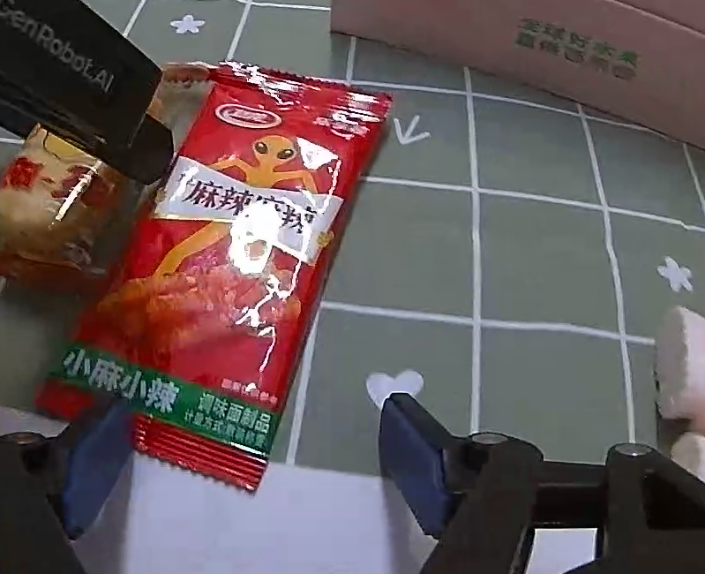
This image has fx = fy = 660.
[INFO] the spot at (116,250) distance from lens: 18.8 cm
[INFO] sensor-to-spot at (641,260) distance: 20.7 cm
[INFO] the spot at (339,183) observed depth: 20.0 cm
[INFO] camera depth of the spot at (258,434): 16.2 cm
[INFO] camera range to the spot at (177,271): 18.0 cm
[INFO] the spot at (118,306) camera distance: 17.3 cm
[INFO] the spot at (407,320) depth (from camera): 18.8 cm
